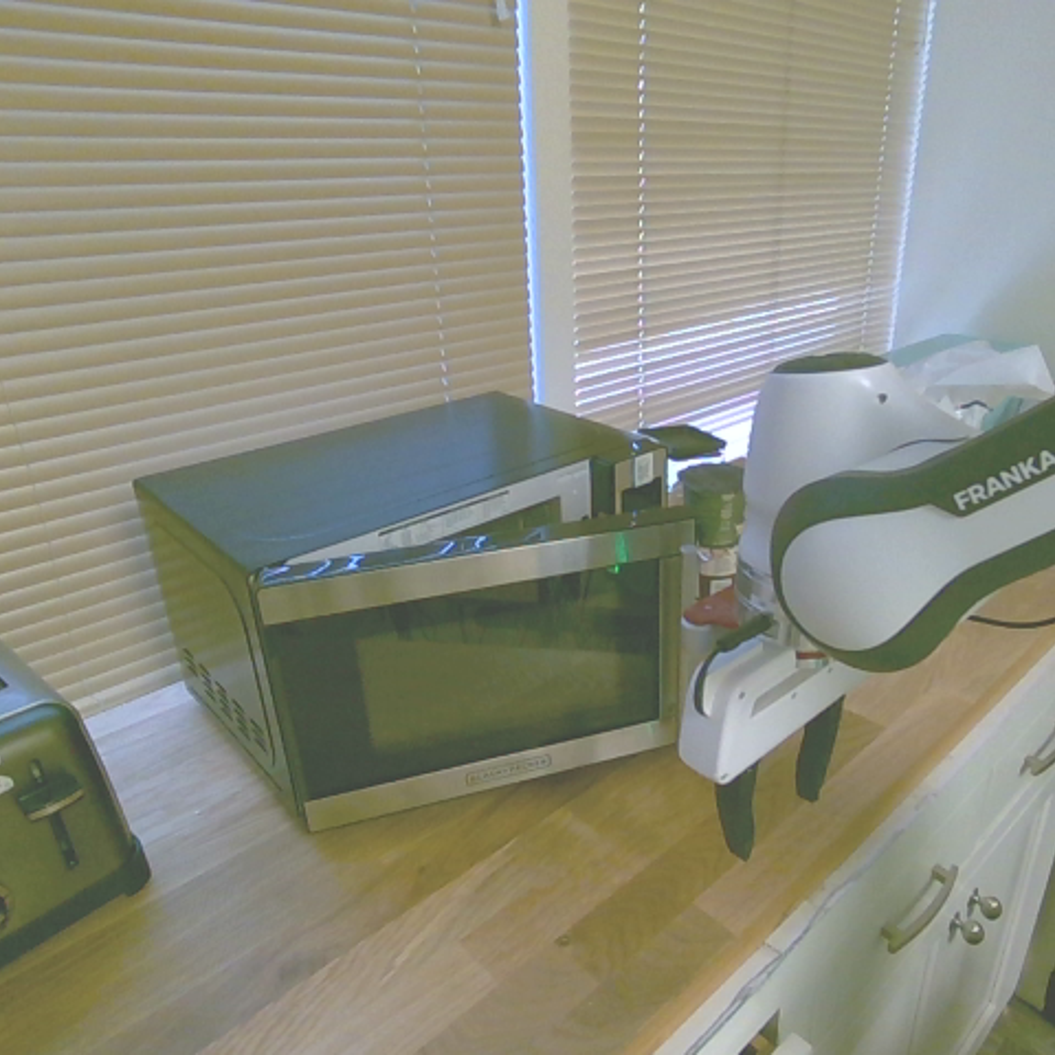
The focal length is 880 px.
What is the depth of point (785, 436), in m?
0.51
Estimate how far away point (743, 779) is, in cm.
57.9
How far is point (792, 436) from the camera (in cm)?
50.6
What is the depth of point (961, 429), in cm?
48.8
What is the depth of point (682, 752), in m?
0.56
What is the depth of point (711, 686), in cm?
52.9
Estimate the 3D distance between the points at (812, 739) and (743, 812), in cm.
9.7
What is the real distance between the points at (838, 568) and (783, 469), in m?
0.12
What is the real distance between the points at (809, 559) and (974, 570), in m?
0.07
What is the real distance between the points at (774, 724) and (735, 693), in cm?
6.2
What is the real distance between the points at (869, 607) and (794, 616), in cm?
4.4
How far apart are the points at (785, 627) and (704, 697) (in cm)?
6.9
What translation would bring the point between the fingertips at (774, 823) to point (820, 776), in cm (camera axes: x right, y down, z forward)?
3.7, -3.2, 0.9
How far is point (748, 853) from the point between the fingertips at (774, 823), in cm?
5.0
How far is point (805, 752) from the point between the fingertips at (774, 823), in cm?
5.7
